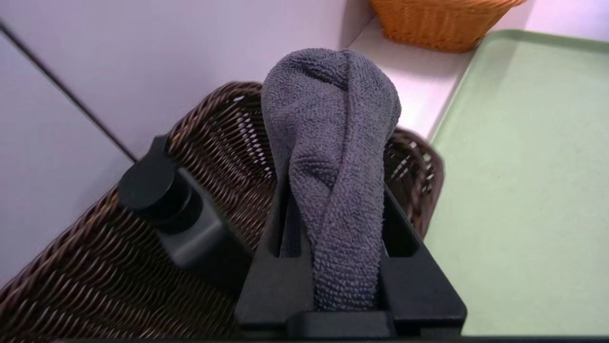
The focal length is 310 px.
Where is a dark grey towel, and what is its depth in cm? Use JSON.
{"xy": [330, 101], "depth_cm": 11.0}
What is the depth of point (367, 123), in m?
0.10
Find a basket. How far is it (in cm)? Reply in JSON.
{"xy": [445, 25], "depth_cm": 36.9}
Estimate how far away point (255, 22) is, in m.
0.28
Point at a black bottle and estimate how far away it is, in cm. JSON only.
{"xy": [162, 193], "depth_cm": 15.3}
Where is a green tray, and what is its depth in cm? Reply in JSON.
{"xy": [516, 241], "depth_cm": 25.2}
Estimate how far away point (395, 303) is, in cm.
7.2
